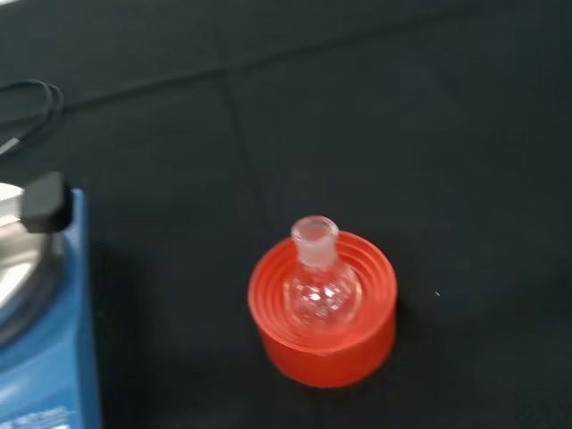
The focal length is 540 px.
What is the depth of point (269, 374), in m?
0.37
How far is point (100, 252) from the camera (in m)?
0.47
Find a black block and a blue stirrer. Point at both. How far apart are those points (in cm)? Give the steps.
Black block: pixel (46, 200), depth: about 34.5 cm
Blue stirrer: pixel (54, 357), depth: about 33.6 cm
Offset in the image plane: about 9.6 cm
Depth offset = 34.5 - 33.6 = 0.9 cm
Total distance = sqrt(offset in the image plane^2 + depth offset^2) = sqrt(9.6^2 + 0.9^2) = 9.6 cm
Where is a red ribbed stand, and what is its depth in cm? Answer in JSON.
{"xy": [327, 365], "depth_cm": 33.6}
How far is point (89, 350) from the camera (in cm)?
35.6
